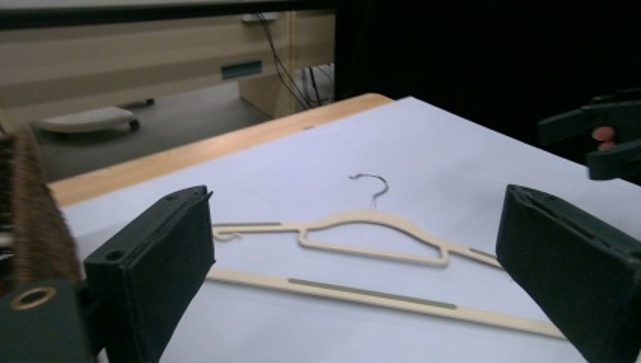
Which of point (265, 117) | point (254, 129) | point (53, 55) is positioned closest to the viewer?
point (254, 129)

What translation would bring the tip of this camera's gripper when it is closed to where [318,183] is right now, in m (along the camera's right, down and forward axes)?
(-0.012, -0.003, 0.320)

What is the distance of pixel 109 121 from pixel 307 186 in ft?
5.319

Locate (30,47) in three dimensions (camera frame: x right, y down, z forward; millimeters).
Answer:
(-945, -436, 1065)

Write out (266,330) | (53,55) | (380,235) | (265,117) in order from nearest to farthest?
(266,330) < (380,235) < (53,55) < (265,117)

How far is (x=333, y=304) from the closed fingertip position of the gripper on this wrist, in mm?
200

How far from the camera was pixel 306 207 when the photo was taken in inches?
15.36

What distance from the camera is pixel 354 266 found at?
0.321 meters

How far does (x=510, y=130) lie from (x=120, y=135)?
179.2 centimetres

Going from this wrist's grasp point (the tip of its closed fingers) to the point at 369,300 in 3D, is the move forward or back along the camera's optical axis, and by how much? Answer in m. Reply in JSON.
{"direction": "forward", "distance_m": 0.174}

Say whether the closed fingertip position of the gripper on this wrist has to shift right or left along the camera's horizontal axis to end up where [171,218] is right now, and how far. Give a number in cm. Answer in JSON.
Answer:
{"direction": "left", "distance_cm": 4.6}

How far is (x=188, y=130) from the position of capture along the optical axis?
178.2 centimetres

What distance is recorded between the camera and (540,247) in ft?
0.256

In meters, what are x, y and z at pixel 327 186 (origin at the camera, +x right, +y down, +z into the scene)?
(0.010, 0.008, 0.427)

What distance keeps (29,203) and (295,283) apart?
0.659 ft

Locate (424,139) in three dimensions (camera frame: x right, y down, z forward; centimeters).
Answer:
(17.6, -6.9, 54.9)

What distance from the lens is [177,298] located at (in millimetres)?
76

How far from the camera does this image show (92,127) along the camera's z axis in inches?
63.81

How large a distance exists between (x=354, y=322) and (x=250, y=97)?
1.996m

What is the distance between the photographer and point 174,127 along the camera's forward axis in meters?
1.797

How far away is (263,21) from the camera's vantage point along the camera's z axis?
4.918ft

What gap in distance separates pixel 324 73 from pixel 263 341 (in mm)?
2088

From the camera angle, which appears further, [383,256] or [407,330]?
[383,256]

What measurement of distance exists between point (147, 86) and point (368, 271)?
1357 millimetres

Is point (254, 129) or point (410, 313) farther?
point (254, 129)

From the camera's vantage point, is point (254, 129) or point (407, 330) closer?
point (407, 330)

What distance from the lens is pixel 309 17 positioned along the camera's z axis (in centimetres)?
163.9
